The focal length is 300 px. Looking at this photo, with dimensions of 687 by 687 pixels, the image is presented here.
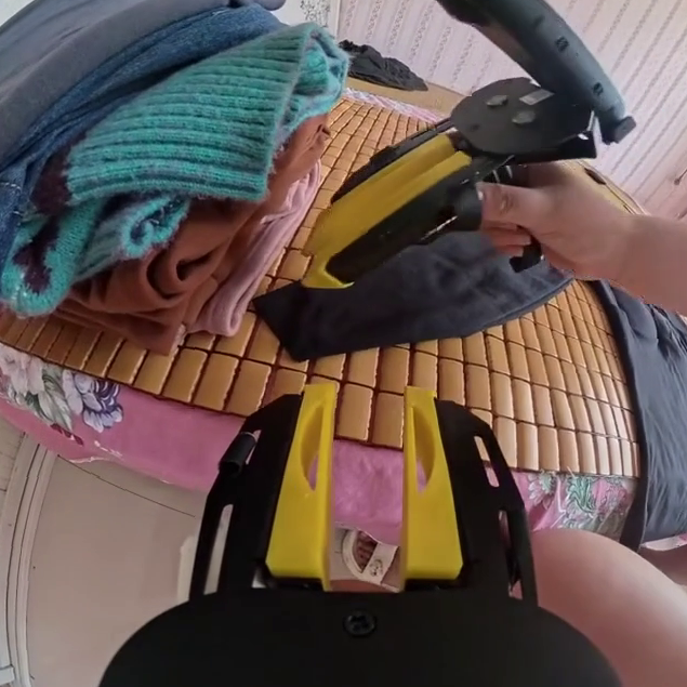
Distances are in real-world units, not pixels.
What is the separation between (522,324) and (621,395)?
0.196 meters

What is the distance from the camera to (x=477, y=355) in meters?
0.299

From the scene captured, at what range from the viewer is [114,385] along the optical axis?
0.224 metres

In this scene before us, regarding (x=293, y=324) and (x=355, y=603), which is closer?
(x=355, y=603)

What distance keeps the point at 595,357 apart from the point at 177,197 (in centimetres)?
50.6

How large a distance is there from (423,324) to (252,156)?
0.213 meters

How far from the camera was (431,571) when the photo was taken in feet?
0.175

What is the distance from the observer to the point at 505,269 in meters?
0.374

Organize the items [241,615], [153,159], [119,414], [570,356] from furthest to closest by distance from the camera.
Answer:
[570,356], [119,414], [153,159], [241,615]

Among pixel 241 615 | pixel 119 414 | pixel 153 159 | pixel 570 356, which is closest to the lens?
pixel 241 615

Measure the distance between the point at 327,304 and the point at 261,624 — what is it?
269 mm

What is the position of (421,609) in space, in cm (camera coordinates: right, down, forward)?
(1.4, 4.9, 4.1)

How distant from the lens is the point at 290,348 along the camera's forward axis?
0.863 feet

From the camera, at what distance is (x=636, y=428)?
285 mm

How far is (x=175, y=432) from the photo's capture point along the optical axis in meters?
0.225

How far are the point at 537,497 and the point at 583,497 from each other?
0.252 ft

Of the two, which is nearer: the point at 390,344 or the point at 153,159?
the point at 153,159

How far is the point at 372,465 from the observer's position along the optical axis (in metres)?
0.229

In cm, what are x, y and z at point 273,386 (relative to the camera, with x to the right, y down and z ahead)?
(-5.8, 3.4, 24.4)

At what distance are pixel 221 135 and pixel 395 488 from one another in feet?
0.884

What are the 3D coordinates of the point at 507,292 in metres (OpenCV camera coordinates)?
(0.206, -0.069, 0.350)

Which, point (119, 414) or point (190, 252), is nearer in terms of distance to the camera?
point (190, 252)

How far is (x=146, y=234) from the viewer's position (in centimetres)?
13.6
